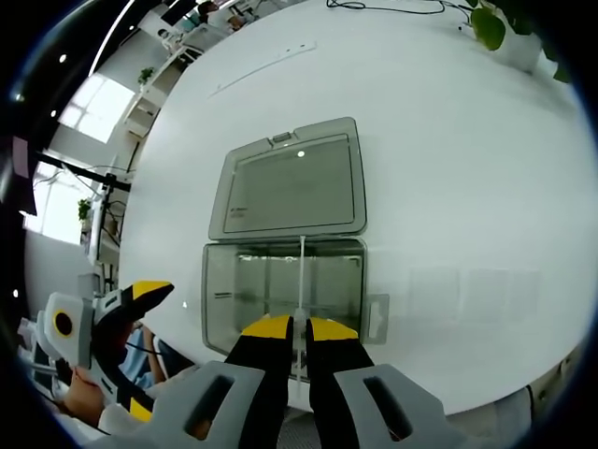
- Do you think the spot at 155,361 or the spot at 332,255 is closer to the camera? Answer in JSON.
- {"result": "spot at 332,255"}
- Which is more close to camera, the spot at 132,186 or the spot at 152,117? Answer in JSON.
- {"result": "spot at 132,186"}
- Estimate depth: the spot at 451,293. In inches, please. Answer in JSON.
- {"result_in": 5}
